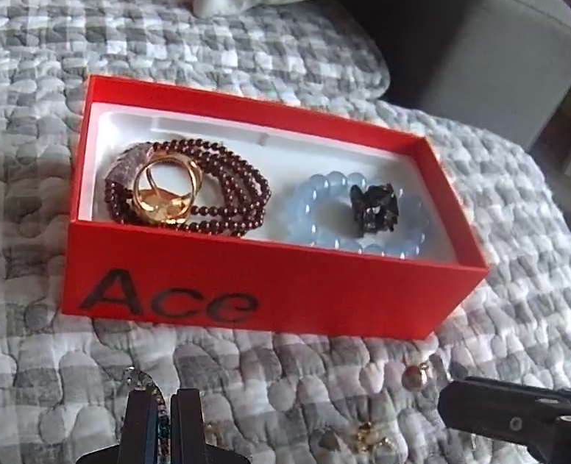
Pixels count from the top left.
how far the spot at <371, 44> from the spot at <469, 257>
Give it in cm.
Approx. 36.1 centimeters
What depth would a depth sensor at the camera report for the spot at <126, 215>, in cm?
Approx. 20.2 centimeters
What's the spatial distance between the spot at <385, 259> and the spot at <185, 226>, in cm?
Approx. 8.0 centimeters
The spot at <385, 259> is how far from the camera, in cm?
Approx. 21.5 centimeters
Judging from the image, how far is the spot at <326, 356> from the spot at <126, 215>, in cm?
Approx. 11.0 centimeters
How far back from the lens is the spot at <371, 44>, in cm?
Approx. 54.5 centimeters
